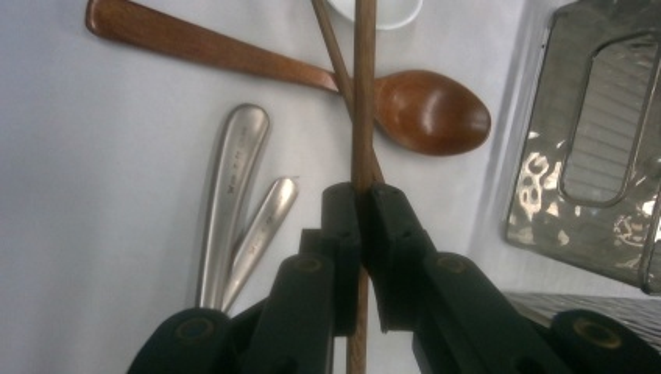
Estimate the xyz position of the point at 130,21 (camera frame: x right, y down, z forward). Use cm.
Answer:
(-7.3, -6.1, 12.3)

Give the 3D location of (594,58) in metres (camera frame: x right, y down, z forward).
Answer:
(0.140, -0.068, 0.178)

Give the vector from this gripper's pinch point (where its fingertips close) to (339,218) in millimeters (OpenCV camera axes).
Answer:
(-7, 1, -33)

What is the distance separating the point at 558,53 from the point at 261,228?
196 millimetres

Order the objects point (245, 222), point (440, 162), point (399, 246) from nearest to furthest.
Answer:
point (399, 246) < point (245, 222) < point (440, 162)

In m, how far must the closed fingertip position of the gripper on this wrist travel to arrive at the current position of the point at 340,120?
0.07

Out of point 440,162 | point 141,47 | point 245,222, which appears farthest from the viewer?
point 440,162

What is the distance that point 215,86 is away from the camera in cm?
14.3

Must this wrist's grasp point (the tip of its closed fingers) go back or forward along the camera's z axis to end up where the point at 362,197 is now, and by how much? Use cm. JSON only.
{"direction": "back", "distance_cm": 2.0}

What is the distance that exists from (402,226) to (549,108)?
0.17 meters

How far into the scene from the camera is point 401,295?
73 mm

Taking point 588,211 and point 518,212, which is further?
point 518,212

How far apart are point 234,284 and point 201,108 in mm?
79

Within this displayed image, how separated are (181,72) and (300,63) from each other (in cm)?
4.9

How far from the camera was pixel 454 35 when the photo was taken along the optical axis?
0.603ft

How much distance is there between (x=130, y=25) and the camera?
0.404 ft

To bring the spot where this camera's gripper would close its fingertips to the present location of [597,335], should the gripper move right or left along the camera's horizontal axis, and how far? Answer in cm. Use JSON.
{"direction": "right", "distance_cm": 3.3}

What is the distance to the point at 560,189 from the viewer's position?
183 millimetres

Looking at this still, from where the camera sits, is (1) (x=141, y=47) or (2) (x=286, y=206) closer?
(1) (x=141, y=47)

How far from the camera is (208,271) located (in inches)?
5.72

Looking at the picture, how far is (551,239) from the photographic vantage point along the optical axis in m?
0.18

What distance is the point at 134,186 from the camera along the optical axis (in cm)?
13.8

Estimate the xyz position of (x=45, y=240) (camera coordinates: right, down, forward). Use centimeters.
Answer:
(-10.9, 2.1, 12.9)

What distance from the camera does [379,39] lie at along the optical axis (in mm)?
168

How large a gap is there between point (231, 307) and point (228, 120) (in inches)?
3.39

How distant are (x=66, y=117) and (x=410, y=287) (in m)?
0.14

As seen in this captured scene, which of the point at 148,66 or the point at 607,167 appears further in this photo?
the point at 607,167
